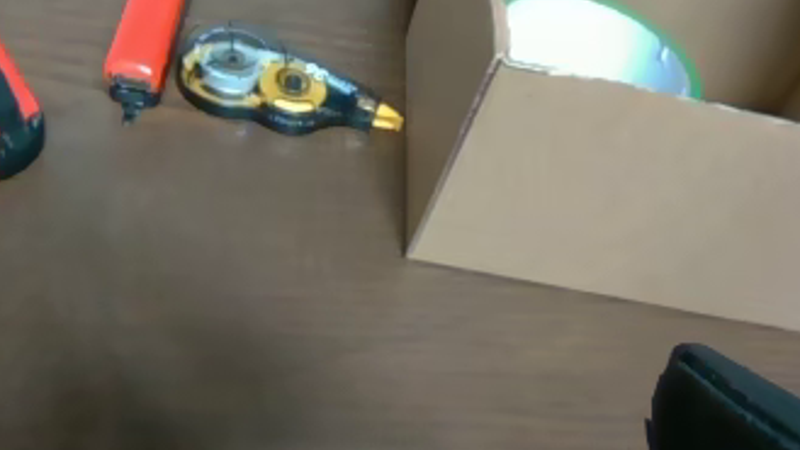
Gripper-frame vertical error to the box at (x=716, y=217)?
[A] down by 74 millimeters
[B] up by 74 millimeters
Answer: A
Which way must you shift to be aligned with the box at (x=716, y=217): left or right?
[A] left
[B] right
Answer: B
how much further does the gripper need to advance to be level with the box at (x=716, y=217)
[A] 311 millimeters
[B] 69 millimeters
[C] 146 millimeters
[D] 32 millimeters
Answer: C
